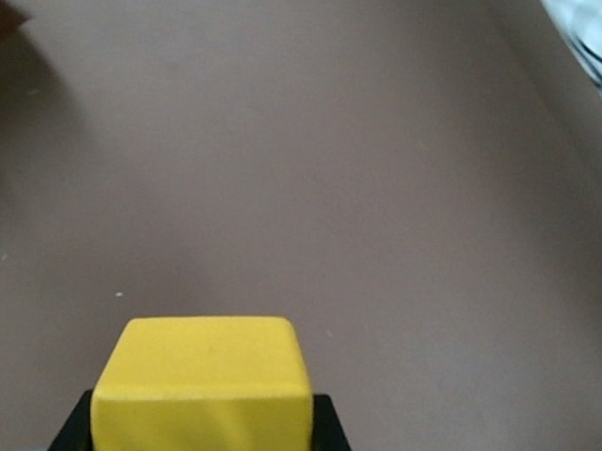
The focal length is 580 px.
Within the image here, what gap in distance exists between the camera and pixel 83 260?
49.4 cm

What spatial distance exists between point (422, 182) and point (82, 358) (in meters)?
0.342

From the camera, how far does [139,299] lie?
505mm

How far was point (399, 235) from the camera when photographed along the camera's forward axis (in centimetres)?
53.6

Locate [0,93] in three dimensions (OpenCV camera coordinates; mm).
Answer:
(-253, -111, 468)

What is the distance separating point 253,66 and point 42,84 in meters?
0.180

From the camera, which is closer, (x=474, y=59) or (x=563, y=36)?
(x=563, y=36)

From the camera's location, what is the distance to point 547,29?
539 mm

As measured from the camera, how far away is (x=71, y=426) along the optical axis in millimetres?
133

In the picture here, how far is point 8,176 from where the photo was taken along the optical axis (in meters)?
0.476

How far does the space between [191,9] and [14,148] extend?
192 millimetres

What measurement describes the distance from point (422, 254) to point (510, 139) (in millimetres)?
132

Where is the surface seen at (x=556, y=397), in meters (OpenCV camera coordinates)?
(0.241, 0.164, 0.578)

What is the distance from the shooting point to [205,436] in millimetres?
137

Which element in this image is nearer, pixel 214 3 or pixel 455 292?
pixel 214 3

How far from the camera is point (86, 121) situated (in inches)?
18.96
